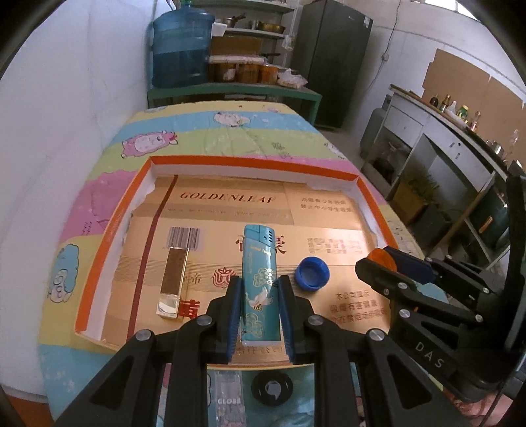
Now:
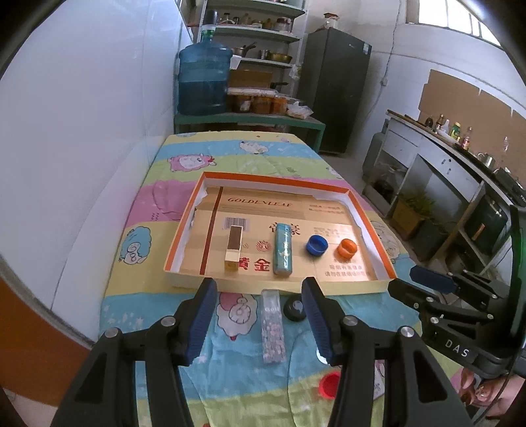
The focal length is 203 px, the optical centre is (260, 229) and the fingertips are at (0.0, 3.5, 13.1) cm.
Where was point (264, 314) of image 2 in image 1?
[216, 407]
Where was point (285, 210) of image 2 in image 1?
[264, 209]
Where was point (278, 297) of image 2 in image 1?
[239, 380]
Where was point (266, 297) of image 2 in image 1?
[219, 382]
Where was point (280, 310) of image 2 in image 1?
[242, 401]
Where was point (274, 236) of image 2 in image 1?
[242, 258]
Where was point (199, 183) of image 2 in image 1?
[141, 172]
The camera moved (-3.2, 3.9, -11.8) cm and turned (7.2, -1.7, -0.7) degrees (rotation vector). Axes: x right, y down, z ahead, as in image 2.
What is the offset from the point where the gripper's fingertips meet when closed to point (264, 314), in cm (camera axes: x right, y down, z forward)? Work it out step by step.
Same point in image 1: (216, 407)
Lens distortion: too large to triangulate
Depth ≈ 19.4 cm
Right of the camera ≈ 0.4 cm
Down from the camera ≈ 8.7 cm
Offset = (right, down, depth) - fingertips = (0.4, 8.7, 19.4) - (0.0, 3.5, 13.1) = (0.4, 5.2, 6.3) cm
Between the fingers? no
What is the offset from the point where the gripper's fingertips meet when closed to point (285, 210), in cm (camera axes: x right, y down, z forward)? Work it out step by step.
Same point in image 1: (264, 209)
Lens distortion: small
With the camera's turn undone = (264, 209) rotated by (-7.2, 1.7, 0.7) degrees = (270, 235)
Shift in y = 235 - 210 = 25 px
Pixels from centre = 235 - 229 = 6 px
Depth = (focal length * move down - pixels from centre * move ahead) / shift = (203 * 3.9 - 6 * (-11.8)) / 25 = (791.7 - (-70.8)) / 25 = 862.5 / 25 = 34.5 cm
Right of the camera ≈ 4.4 cm
Down from the camera ≈ -3.3 cm
Offset = (right, down, depth) - fingertips = (4.4, -3.3, 34.5) - (0.0, 3.5, 13.1) = (4.4, -6.8, 21.4) cm
Between the fingers? no
